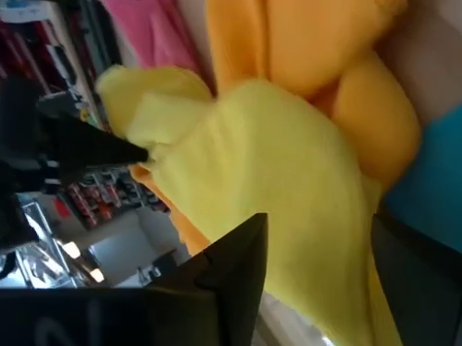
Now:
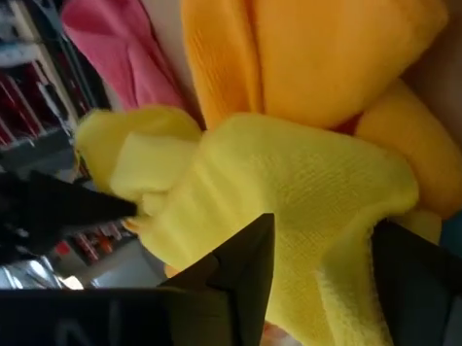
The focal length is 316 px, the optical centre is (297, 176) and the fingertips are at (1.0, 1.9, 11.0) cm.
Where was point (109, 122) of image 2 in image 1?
[129, 77]
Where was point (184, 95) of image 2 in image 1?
[197, 60]
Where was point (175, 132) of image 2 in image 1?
[187, 92]
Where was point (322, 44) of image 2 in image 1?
[320, 16]
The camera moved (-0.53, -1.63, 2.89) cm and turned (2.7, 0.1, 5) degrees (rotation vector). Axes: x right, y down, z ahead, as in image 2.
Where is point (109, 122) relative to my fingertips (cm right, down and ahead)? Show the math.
Same point in image 1: (129, 77)
Lens distortion: small
Without the rotation = (129, 77) rotated by (-2.7, -0.1, -5) degrees = (123, 108)
Parallax in x = 123 − 109 = 14 px
Pixels from centre = 123 − 297 = -174 px
Depth = (focal length × move right − pixels from centre × move ahead) / parallax = (316 × (-0.53) − (-174) × 2.89) / 14 = (-167.48 − (-502.86)) / 14 = 335.38 / 14 = 24.0 cm
Right of the camera ≈ -14.5 cm
Down from the camera ≈ -4.1 cm
From the fingertips = (right, down, depth) − fingertips = (-14.5, -4.1, 24.0) − (1.0, 1.9, 11.0) = (-15.5, -6.0, 13.0) cm
If I closed now, would that point be between the fingertips? no
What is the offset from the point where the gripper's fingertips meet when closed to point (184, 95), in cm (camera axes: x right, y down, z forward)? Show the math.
Same point in image 1: (197, 60)
Lens distortion: small
Without the rotation = (197, 60) rotated by (-2.7, -0.1, -5) degrees = (189, 86)
Parallax in y = 86 − 95 = -9 px, too small to triangulate
Depth ≈ 25.0 cm
Right of the camera = (x − centre x) × depth / focal length = (184 − 297) × 25.0 / 316 = -8.9 cm
Down from the camera = (y − centre y) × depth / focal length = (95 − 176) × 25.0 / 316 = -6.4 cm
From the fingertips = (right, down, depth) − fingertips = (-8.9, -6.4, 25.0) − (1.0, 1.9, 11.0) = (-9.9, -8.3, 14.0) cm
If I closed now, would that point be between the fingertips? no
